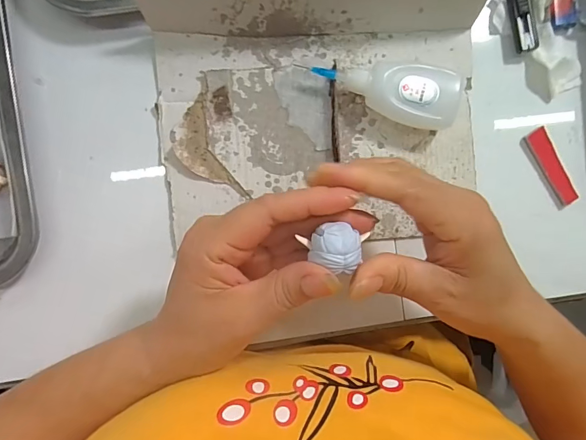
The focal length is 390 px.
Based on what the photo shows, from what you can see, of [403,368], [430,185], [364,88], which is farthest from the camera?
[364,88]

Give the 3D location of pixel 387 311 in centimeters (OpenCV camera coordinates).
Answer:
(7.6, 7.3, 30.7)

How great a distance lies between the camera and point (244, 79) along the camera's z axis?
0.952 feet

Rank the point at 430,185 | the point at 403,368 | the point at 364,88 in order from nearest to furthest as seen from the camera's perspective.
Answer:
the point at 430,185, the point at 403,368, the point at 364,88

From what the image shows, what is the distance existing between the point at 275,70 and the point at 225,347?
19.9cm

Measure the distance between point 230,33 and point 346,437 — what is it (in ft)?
0.884

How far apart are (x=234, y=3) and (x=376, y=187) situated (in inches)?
6.52

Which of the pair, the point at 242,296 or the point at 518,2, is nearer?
the point at 242,296

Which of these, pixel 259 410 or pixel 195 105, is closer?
pixel 259 410

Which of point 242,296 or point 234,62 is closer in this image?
point 242,296

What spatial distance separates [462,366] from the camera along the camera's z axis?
362mm

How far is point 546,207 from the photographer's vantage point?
0.985 feet

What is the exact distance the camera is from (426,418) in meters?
0.187

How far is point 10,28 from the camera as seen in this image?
0.281 metres

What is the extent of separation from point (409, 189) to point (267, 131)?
141 millimetres

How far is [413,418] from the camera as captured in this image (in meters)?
0.186

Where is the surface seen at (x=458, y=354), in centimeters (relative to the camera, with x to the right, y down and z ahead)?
(15.8, 12.8, 36.4)

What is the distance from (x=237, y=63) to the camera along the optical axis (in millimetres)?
293

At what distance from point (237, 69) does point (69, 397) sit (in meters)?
0.238

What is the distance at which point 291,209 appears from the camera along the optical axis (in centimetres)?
18.6

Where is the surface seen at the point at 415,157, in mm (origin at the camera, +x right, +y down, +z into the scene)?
(95, -49, 297)

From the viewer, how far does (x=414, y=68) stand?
0.267 m

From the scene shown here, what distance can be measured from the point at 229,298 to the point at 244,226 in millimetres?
36
